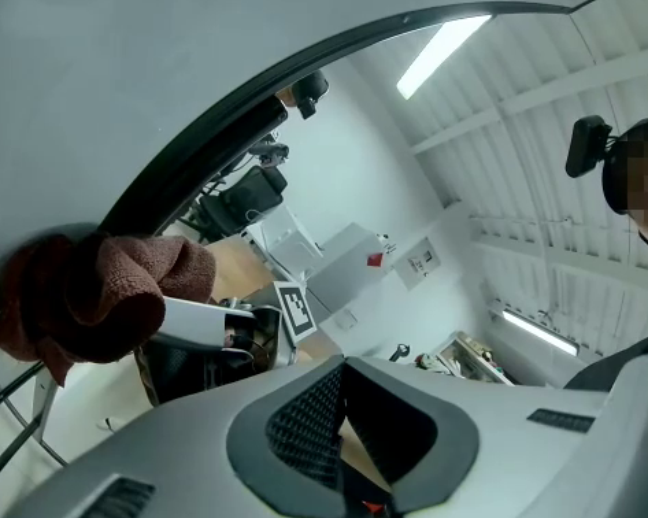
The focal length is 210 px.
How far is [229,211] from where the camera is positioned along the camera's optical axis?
6.886 ft

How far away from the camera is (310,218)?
2.35 metres

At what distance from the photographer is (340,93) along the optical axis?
2005mm

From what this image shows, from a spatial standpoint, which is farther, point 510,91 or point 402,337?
point 402,337

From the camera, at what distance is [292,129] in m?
2.07

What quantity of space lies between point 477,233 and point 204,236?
335.0 cm

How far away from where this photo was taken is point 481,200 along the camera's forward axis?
2.00 metres

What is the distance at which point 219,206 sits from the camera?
193.7 cm

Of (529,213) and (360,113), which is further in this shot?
(360,113)

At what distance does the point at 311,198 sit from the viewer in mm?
2292

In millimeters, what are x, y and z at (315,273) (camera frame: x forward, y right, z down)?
(1916, -78, 133)

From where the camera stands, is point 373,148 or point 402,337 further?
point 402,337

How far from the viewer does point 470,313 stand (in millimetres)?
2928

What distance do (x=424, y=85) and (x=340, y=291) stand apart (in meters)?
2.31

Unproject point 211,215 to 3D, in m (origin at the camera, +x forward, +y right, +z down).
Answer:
(1.654, -0.961, -0.357)

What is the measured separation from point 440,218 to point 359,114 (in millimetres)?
1636

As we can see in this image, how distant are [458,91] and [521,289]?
8.786 feet

